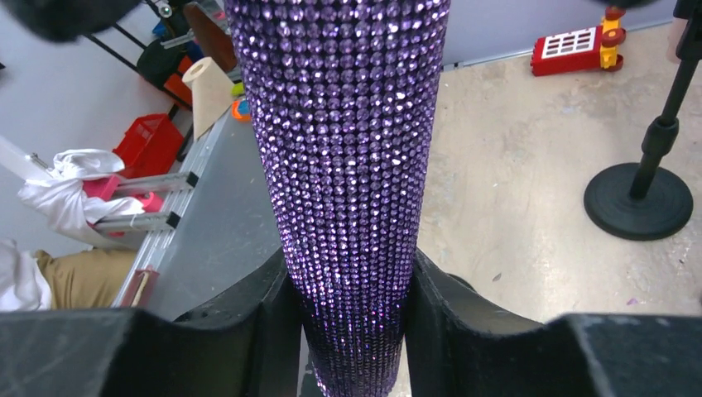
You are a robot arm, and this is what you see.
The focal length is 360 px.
[request] i need the depth for the surface at (500,92)
In inches, please. Round it.
[reply] roughly 25 in
[request] Looking at this photo, what's the depth of the surface at (96,243)? In inches, please. Round it.
[reply] roughly 36 in
[request] What's the range from the camera to the surface at (64,74)? In inches, please. Round it.
[reply] roughly 78 in
[request] So how far away from us is the surface at (613,64) in this picture? In inches, please. Round it.
[reply] roughly 22 in
[request] Quick one: the surface at (133,81) nearer the lens than the surface at (494,175)? (Y/N)
[reply] N
[request] Along the viewing direction, how far away is the surface at (369,147)? In inches, please. Round it.
[reply] roughly 3 in
[request] how far away is the surface at (369,147) from the surface at (133,81)
In inches, please. Round it.
[reply] roughly 112 in
